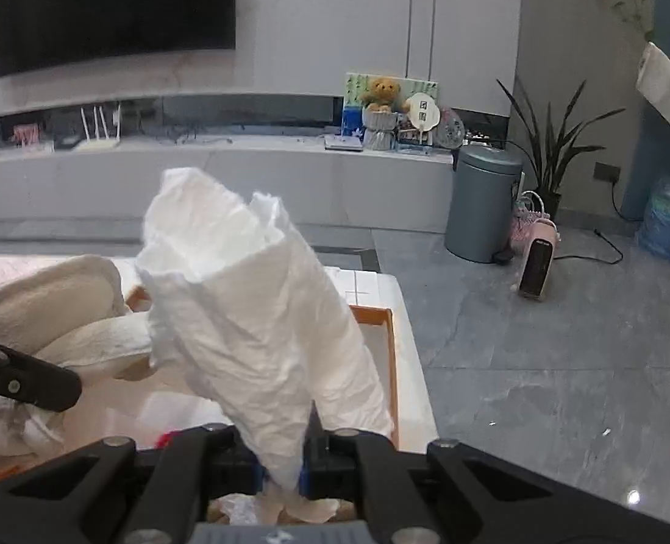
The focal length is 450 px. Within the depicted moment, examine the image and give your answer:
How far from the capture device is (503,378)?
42.58 inches

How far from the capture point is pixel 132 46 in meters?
1.571

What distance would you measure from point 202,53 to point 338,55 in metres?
0.557

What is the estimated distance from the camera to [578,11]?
160.4 cm

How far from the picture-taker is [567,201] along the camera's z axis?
2052 mm

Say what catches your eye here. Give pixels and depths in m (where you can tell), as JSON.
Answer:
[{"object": "grey bin", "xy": [483, 200], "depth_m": 1.552}, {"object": "TV console", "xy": [97, 184], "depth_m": 1.697}, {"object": "crumpled white tissue", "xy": [254, 316]}, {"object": "small heater", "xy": [538, 267], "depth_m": 1.360}]

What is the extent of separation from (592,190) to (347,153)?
1295mm

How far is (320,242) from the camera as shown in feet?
5.544

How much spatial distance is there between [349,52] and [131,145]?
965 millimetres

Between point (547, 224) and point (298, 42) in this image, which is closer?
point (547, 224)

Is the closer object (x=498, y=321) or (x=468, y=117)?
(x=498, y=321)

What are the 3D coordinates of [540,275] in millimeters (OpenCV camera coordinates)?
(662, 1, 1368)

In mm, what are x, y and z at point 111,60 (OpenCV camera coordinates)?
(-936, -942, 1659)

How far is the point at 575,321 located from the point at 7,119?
8.552 ft

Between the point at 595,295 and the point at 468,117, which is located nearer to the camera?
the point at 595,295

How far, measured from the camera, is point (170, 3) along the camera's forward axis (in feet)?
4.923

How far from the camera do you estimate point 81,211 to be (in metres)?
1.751

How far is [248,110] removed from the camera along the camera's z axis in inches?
73.26
